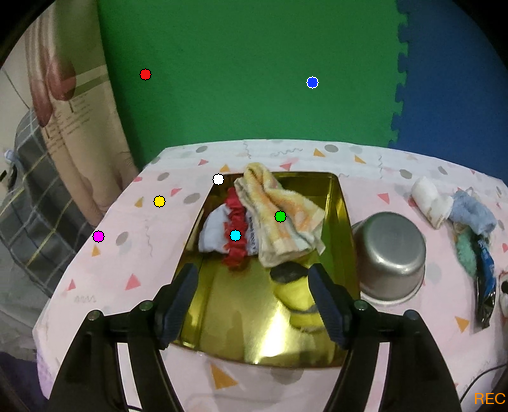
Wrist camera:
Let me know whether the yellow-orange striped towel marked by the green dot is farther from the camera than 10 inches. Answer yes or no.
No.
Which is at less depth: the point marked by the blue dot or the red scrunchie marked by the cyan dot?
The red scrunchie marked by the cyan dot.
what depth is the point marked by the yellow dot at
13.8 inches.
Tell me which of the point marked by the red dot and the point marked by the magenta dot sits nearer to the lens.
The point marked by the magenta dot.
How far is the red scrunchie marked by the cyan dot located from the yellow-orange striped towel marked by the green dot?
2.3 inches.
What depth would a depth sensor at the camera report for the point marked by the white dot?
11.3 inches.
